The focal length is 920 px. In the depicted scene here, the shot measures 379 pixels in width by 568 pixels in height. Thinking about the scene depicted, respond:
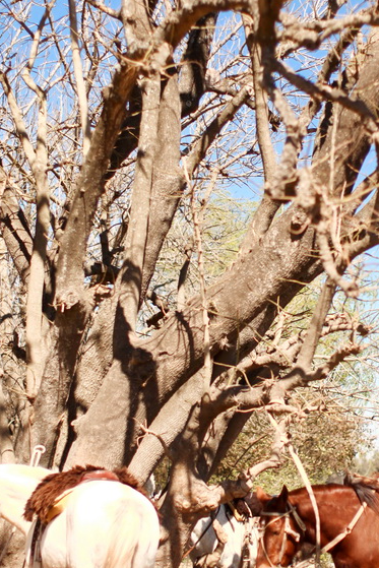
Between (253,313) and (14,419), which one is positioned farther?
(14,419)

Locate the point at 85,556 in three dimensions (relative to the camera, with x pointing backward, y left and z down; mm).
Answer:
(-5931, 660, 1737)

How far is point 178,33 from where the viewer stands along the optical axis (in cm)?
581

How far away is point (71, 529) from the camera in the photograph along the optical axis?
6004 mm

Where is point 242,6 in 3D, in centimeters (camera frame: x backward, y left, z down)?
(-511, -30, -156)

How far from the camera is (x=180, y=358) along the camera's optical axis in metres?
7.23

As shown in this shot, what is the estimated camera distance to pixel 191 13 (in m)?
5.52

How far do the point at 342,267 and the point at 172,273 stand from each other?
36.8ft

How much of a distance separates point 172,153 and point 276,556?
349 cm

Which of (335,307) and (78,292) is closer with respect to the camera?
(78,292)

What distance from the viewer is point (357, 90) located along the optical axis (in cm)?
659

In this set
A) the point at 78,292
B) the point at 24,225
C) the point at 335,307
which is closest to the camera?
the point at 78,292

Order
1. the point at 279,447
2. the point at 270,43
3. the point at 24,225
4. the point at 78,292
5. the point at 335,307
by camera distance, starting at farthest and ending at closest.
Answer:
the point at 335,307
the point at 24,225
the point at 78,292
the point at 279,447
the point at 270,43

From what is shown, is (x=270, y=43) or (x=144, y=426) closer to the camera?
(x=270, y=43)

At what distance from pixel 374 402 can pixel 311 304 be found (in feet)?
13.5

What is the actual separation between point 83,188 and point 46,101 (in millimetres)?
2454

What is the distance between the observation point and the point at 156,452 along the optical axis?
23.4 feet

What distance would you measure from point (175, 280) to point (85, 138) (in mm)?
7640

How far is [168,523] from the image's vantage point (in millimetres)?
7330

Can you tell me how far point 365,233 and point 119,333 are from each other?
2.13 metres

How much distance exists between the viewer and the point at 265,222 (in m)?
7.35

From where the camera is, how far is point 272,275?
6867 mm

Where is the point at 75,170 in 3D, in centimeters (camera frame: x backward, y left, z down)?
(-1156, 143, -143)
